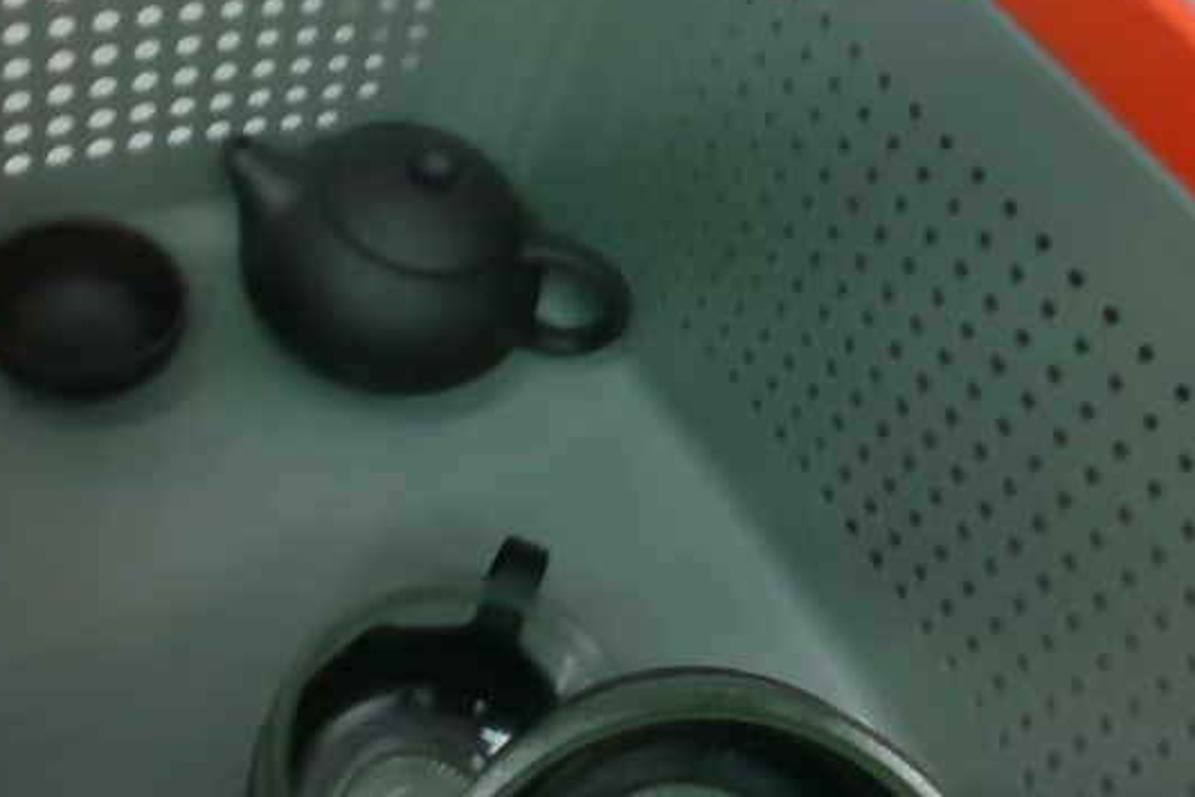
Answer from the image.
Measured across, the dark clay teapot at pixel (399, 262) comes to 9.0 centimetres.
